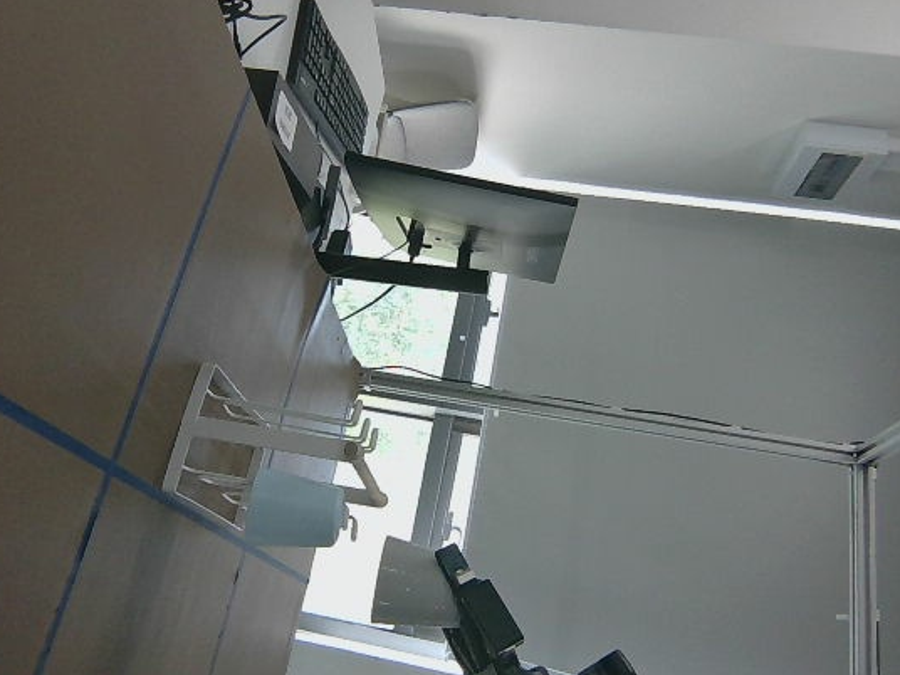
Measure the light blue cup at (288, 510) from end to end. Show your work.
Real size ≈ 9.9 cm
Edges: (249, 504), (347, 521)
Apparent size = √((347 − 249)² + (521 − 504)²) = 99 px
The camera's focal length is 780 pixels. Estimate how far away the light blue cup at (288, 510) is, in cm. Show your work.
Depth = focal length × real size ÷ apparent size = 780 × 9.9 ÷ 99 = 78.0 cm
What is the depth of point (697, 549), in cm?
242.4
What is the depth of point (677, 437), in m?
1.411
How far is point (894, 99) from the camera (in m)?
2.243
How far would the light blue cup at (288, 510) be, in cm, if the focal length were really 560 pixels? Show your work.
Depth = focal length × real size ÷ apparent size = 560 × 9.9 ÷ 99 = 56.0 cm
